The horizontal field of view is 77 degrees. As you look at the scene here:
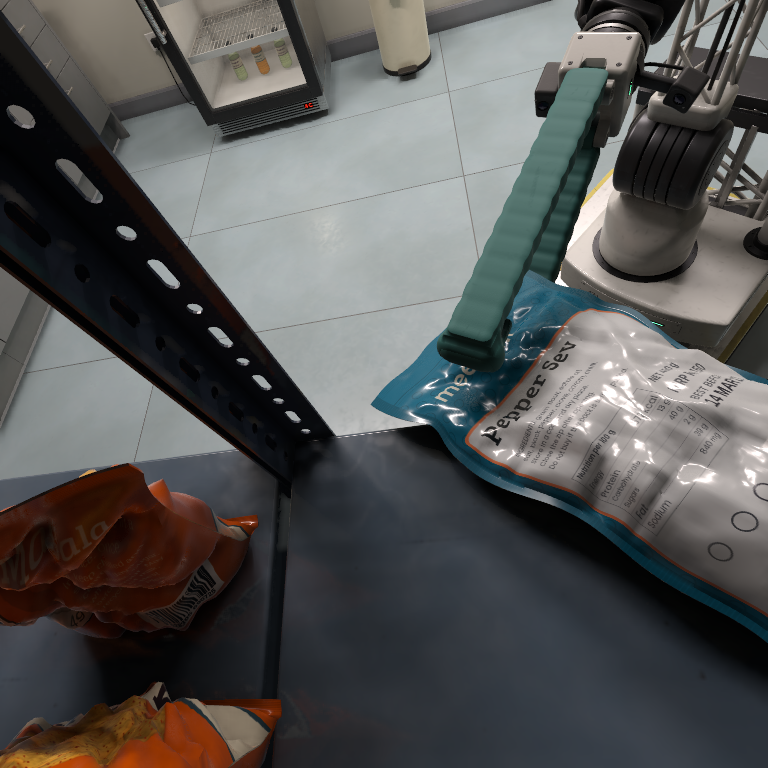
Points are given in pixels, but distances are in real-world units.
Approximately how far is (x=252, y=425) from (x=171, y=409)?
57.36 inches

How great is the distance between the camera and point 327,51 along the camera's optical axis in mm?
2516

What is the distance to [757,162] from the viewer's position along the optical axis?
1.62 meters

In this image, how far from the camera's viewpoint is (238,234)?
2080mm

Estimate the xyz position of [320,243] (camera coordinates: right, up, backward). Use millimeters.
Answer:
(-254, 562, -1928)

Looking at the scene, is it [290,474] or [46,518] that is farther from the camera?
[290,474]

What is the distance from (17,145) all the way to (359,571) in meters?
0.32

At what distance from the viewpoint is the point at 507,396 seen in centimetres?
37.1

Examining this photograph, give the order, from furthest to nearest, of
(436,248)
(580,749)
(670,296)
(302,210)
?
(302,210) > (436,248) > (670,296) > (580,749)

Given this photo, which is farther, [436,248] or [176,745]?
[436,248]

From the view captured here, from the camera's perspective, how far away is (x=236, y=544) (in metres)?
0.37

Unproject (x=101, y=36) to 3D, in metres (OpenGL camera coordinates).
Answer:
(-1.472, 1.810, -2.509)

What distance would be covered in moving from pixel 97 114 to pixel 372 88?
1448mm

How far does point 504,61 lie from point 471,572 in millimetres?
2570

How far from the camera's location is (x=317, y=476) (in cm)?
40.8

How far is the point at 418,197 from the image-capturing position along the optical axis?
192.7 cm

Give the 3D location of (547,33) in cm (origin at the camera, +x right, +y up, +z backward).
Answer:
(77.6, 166.3, -228.5)

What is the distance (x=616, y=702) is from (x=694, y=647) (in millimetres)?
58

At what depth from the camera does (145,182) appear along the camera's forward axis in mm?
2470

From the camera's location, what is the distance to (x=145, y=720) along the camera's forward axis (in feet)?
0.79

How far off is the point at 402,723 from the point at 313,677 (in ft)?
0.22

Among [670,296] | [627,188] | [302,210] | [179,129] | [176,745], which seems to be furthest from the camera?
[179,129]

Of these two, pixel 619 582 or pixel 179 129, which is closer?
pixel 619 582
